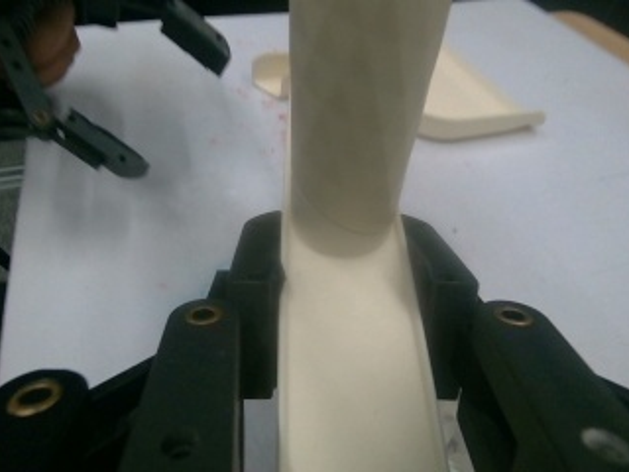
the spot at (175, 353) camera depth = 63 mm
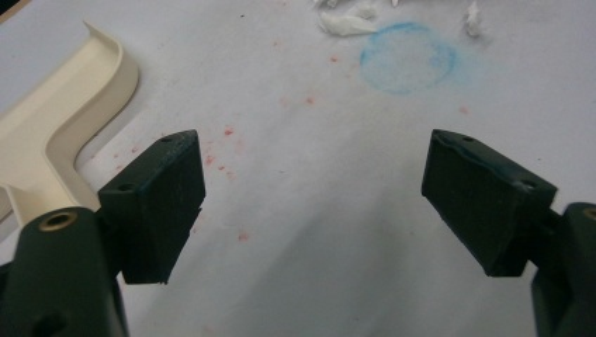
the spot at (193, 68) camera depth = 195 mm
